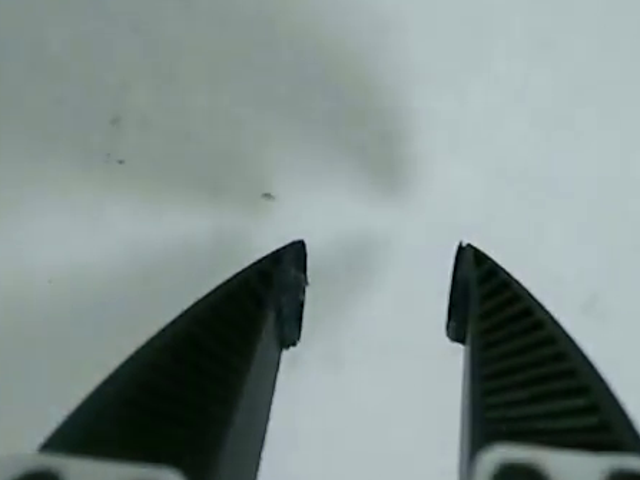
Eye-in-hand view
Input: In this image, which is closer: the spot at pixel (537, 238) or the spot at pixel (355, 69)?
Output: spot at pixel (355, 69)
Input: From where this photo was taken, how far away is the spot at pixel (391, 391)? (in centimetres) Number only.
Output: 17.0
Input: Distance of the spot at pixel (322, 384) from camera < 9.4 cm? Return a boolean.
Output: false
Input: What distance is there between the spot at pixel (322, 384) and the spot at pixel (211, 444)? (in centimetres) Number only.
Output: 7.9
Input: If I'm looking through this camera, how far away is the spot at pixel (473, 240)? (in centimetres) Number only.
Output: 15.3
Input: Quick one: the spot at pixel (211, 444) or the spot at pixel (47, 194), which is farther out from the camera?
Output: spot at pixel (47, 194)
